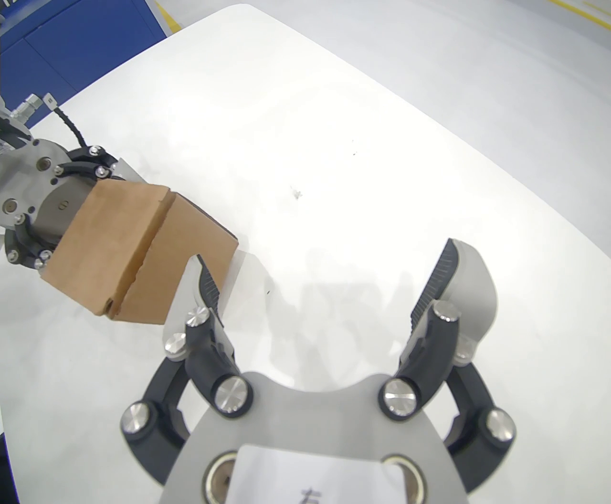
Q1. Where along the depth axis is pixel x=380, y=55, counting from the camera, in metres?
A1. 1.420 metres

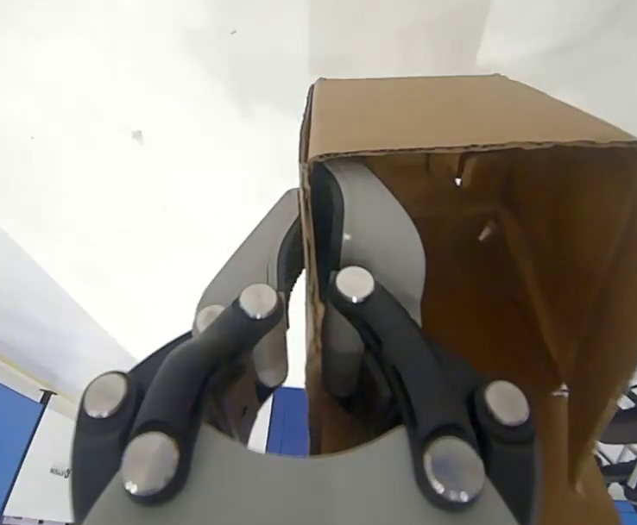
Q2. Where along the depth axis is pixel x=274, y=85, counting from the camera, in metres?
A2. 0.216 metres

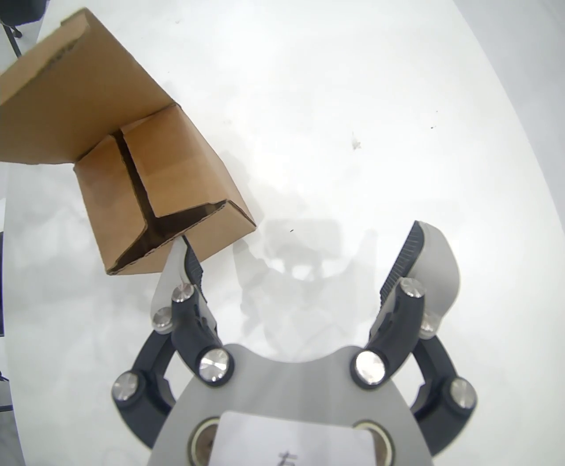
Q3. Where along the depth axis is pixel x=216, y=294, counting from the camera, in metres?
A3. 0.185 metres

